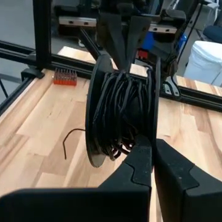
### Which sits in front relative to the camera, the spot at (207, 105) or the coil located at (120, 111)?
coil located at (120, 111)

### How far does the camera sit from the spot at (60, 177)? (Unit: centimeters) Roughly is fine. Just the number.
38

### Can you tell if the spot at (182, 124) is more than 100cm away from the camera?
no

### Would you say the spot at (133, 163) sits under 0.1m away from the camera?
yes

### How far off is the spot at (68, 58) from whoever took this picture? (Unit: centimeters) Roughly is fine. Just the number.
68

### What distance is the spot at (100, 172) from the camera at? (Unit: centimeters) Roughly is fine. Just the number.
40

